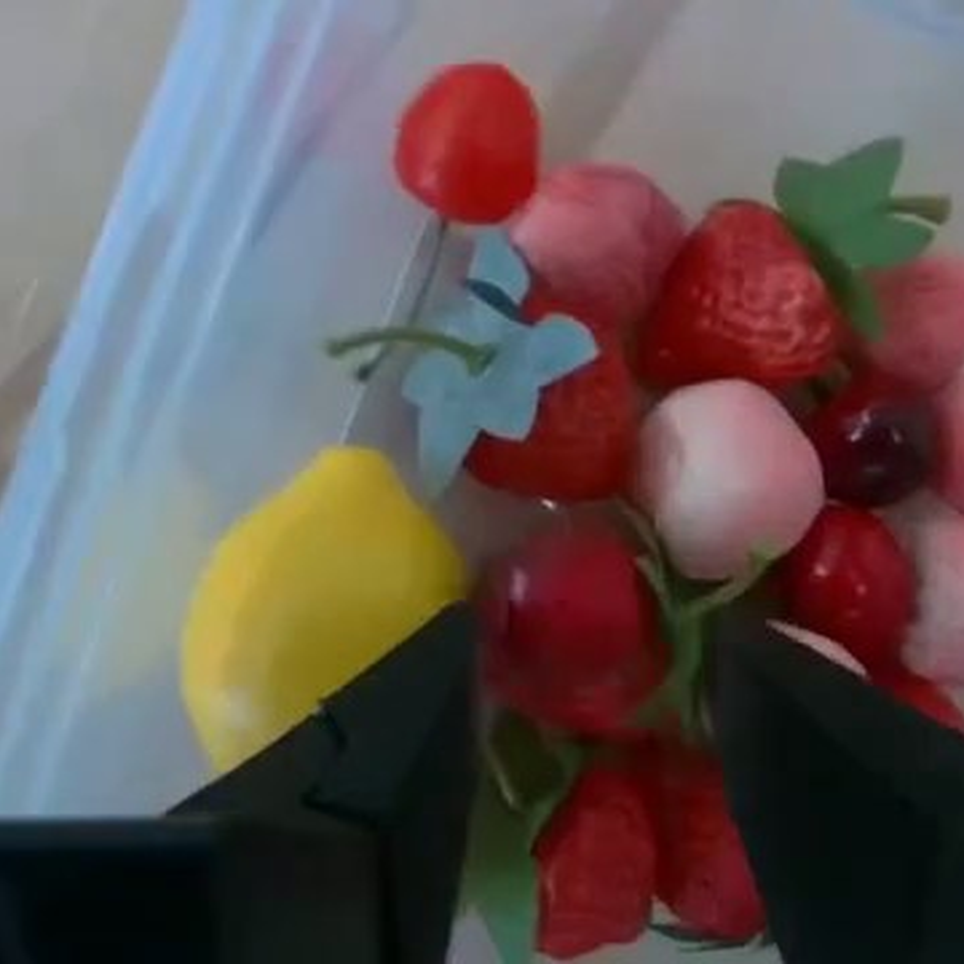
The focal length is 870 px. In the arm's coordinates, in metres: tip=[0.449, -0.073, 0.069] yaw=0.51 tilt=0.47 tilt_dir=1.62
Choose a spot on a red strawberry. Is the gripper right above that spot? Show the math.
Red strawberry: pixel (571, 625)
Going straight down, the gripper lands at: (559, 629)
Gap right in the image ≈ 0.003 m
Gap up in the image ≈ 0.001 m
Image right, in the arm's axes = (cos(yaw), sin(yaw)) = (cos(0.51), sin(0.51)) = (0.873, 0.488)
Image up, in the arm's axes = (-sin(yaw), cos(yaw)) = (-0.488, 0.873)
Move = gap right × image right + gap up × image up = 0.003 × (0.873, 0.488) + 0.001 × (-0.488, 0.873) = (0.002, 0.002) m
Target = tip + move = (0.449, -0.073) + (0.002, 0.002) = (0.451, -0.071) m
Length of the move = √(0.002² + 0.002²) = 0.003 m
Lined up (within 0.02 m)? 0.003 < 0.02, so yes
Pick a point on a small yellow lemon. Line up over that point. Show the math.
Small yellow lemon: pixel (314, 598)
Going straight down, the gripper lands at: (559, 629)
Gap right in the image ≈ -0.035 m
Gap up in the image ≈ 0.006 m
Image right, in the arm's axes = (cos(yaw), sin(yaw)) = (cos(0.51), sin(0.51)) = (0.873, 0.488)
Image up, in the arm's axes = (-sin(yaw), cos(yaw)) = (-0.488, 0.873)
Move = gap right × image right + gap up × image up = -0.035 × (0.873, 0.488) + 0.006 × (-0.488, 0.873) = (-0.033, -0.012) m
Target = tip + move = (0.449, -0.073) + (-0.033, -0.012) = (0.416, -0.085) m
Length of the move = √((-0.033)² + (-0.012)²) = 0.035 m
Lined up to begin with (within 0.02 m)? 0.035 ≥ 0.02, so no
